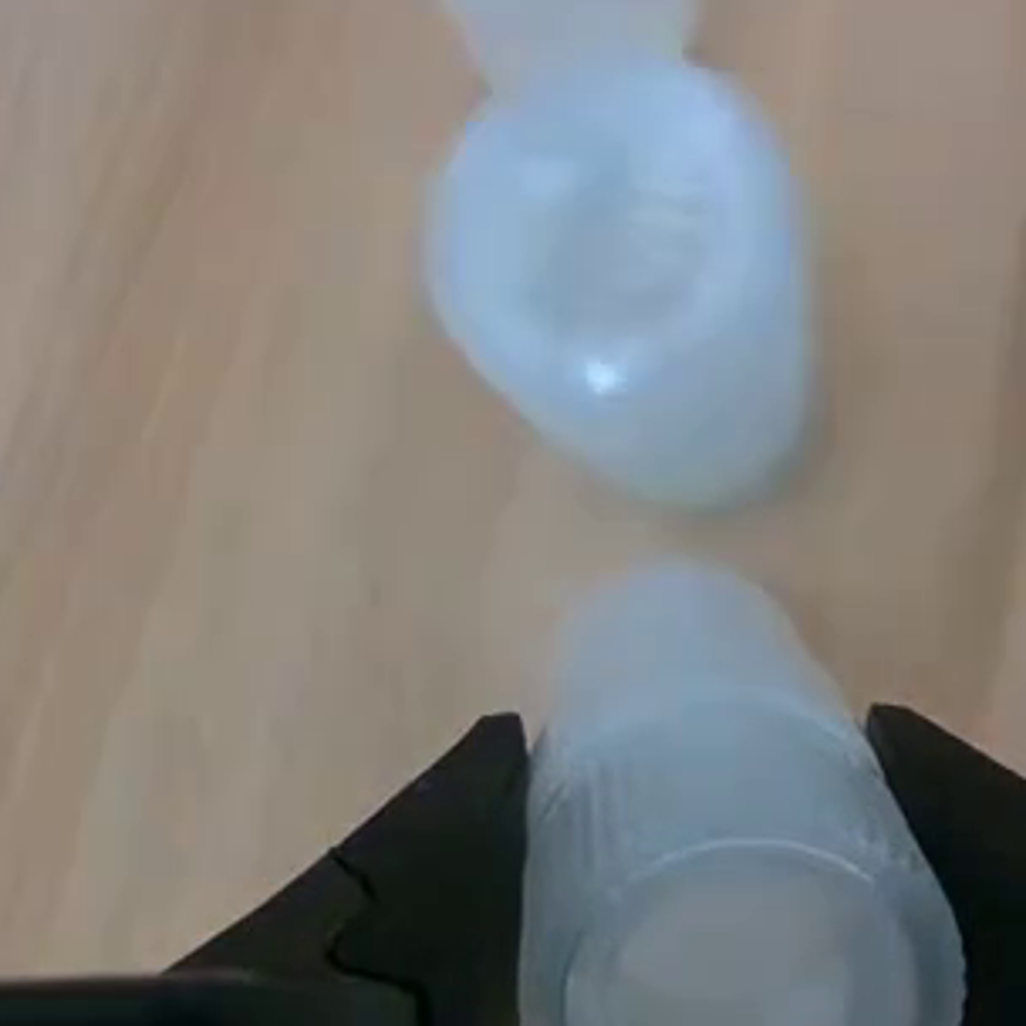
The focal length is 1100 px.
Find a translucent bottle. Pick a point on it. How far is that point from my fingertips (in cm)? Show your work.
Where the fingertips would meet: at (686, 770), depth ≈ 11.0 cm
Translucent bottle: at (744, 950), depth ≈ 7.5 cm
Forward = object depth − fingertip depth = 7.5 − 11.0 = -3.5 cm
Right of the fingertips ≈ 0.1 cm
Down from the fingertips ≈ 0.6 cm
Straight-line distance = √(forward² + right² + down²) = √((-3.5)² + 0.1² + 0.6²) = 3.6 cm
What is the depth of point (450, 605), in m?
0.15
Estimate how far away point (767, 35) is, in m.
0.15
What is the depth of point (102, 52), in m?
0.17
